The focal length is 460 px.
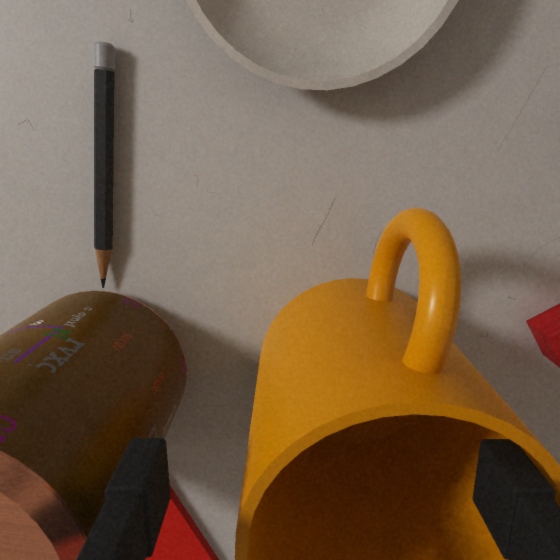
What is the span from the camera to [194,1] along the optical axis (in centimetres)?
15.2

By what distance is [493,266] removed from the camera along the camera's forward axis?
0.636 feet

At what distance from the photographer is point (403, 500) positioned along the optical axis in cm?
17.4

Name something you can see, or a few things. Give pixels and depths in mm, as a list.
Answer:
- pencil (103, 153): 177 mm
- mug (364, 377): 112 mm
- can (77, 413): 122 mm

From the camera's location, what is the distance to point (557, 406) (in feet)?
0.692

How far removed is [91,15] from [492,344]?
21.1 centimetres

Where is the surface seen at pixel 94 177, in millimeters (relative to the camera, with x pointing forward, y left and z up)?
(182, 74, 41)

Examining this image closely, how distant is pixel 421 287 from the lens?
0.112 m

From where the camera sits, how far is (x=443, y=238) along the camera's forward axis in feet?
0.377

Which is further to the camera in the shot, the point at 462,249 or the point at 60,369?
the point at 462,249

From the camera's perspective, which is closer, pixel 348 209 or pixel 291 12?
pixel 291 12

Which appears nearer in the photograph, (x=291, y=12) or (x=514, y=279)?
(x=291, y=12)

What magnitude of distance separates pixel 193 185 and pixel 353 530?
0.474ft

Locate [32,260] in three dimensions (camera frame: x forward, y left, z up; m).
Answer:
(0.197, 0.106, 0.008)

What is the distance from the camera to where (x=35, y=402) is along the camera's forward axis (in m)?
0.116

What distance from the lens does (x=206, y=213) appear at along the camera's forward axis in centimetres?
19.0

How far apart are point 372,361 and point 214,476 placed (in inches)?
5.55

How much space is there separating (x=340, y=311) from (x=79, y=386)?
85 millimetres
